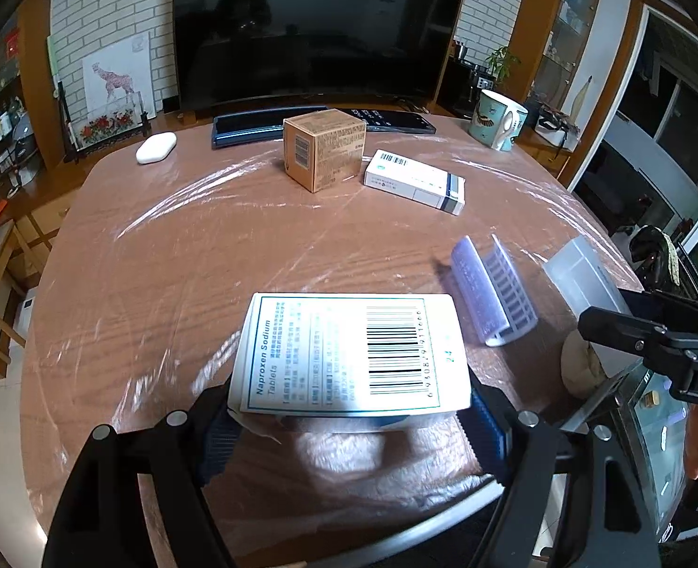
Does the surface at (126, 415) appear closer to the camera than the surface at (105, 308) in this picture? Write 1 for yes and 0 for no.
1
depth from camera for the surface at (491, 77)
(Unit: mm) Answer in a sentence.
The depth of the surface at (491, 77) is 1184 mm.
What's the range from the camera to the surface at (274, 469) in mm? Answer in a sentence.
The estimated depth of the surface at (274, 469) from the camera is 117 mm.
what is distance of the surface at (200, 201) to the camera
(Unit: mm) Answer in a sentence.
Along the camera's viewing axis, the surface at (200, 201) is 224 mm out.
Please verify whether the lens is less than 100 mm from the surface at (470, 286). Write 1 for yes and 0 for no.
0
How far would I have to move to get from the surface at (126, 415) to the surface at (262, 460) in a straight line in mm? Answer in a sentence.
The distance from the surface at (126, 415) to the surface at (262, 460) is 85 mm.
